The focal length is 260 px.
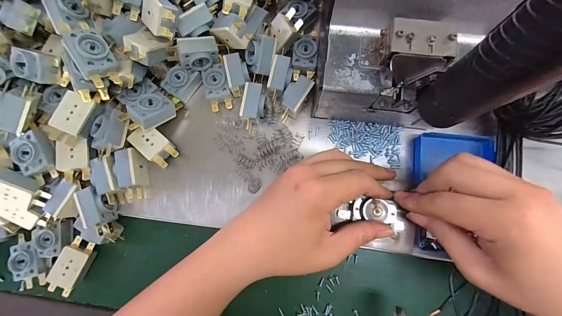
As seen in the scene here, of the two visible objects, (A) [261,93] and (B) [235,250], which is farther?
(A) [261,93]

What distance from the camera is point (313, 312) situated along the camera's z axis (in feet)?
0.873

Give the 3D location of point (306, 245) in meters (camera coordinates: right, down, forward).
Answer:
(0.019, 0.066, 0.194)

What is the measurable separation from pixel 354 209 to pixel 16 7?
0.349 meters

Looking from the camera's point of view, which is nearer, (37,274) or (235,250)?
(235,250)

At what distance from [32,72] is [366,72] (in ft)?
0.954

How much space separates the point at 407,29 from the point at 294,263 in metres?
0.187

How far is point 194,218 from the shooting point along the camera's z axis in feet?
0.865

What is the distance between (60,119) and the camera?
0.235 m

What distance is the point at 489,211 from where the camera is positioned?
0.158 meters

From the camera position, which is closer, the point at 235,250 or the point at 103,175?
the point at 235,250

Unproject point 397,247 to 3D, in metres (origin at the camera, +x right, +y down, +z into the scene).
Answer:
(0.105, 0.080, 0.230)

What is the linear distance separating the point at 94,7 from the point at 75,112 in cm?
9.7

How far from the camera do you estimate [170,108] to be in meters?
0.263

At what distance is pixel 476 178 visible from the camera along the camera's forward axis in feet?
0.576

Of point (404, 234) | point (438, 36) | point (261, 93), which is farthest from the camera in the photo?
point (261, 93)

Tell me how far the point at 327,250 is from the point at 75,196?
9.51 inches

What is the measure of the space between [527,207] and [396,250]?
0.104 m

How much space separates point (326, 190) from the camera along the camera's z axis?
0.599 ft

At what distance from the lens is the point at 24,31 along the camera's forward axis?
0.768 ft

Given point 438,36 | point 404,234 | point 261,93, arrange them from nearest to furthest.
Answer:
point 438,36
point 404,234
point 261,93

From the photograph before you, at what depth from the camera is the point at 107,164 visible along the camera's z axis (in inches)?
9.74

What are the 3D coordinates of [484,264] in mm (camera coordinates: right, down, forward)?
(140, 73, 176)
